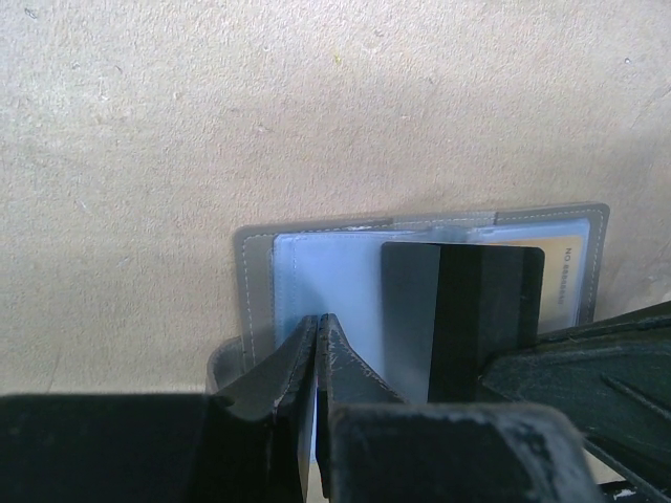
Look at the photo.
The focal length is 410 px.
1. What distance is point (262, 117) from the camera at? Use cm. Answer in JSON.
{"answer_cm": 13}
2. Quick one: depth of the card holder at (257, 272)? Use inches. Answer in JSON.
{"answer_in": 6}
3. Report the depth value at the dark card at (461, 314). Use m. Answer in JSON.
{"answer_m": 0.15}
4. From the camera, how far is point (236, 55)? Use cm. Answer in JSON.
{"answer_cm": 13}
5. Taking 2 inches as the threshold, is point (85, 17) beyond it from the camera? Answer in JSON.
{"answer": true}
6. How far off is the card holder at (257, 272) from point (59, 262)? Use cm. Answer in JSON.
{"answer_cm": 6}
